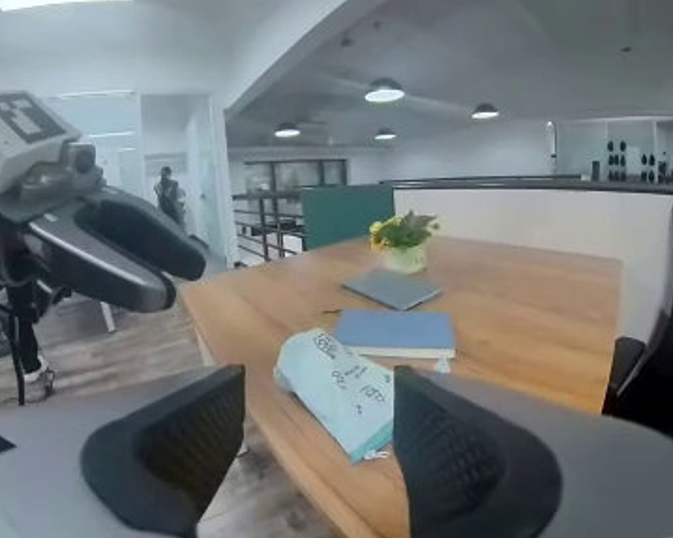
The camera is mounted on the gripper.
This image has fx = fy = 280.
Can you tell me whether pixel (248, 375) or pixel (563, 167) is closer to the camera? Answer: pixel (248, 375)
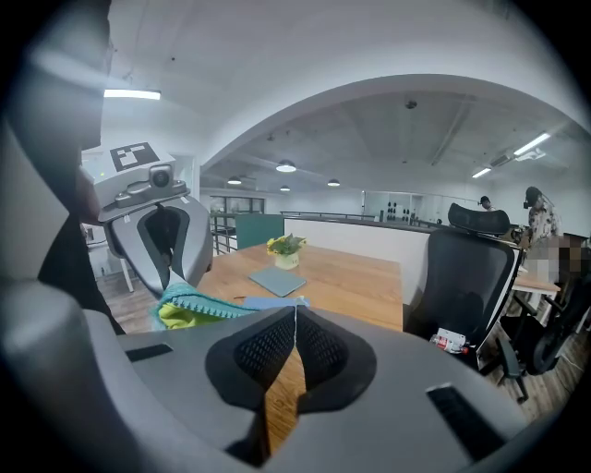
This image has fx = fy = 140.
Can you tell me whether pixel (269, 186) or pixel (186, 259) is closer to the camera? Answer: pixel (186, 259)
